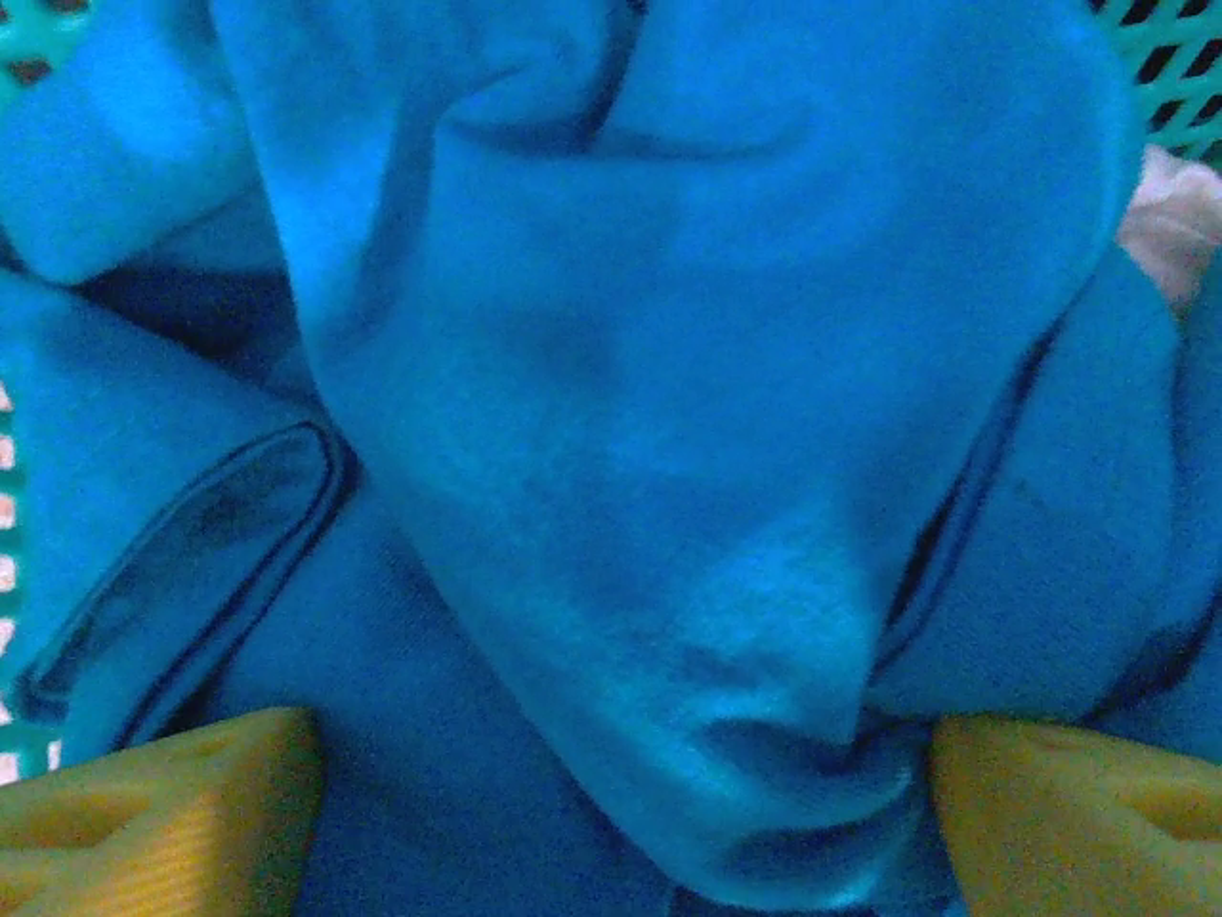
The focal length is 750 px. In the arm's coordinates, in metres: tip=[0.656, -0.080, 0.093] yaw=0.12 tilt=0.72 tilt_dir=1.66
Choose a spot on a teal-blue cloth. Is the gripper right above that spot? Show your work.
Teal-blue cloth: at (613, 402)
Going straight down, the gripper lands at: (625, 744)
Error right in the picture ~ -0.002 m
Error up in the picture ~ 0.035 m
Picture right, in the arm's axes = (cos(yaw), sin(yaw)) = (cos(0.12), sin(0.12)) = (0.993, 0.120)
Picture up, in the arm's axes = (-sin(yaw), cos(yaw)) = (-0.120, 0.993)
Move = error right * picture right + error up * picture up = -0.002 * (0.993, 0.120) + 0.035 * (-0.120, 0.993) = (-0.006, 0.035) m
Target = tip + move = (0.656, -0.080) + (-0.006, 0.035) = (0.650, -0.045) m
Length of the move = sqrt((-0.006)**2 + 0.035**2) = 0.036 m
Lined up (within 0.02 m)? 0.036 >= 0.02, so no
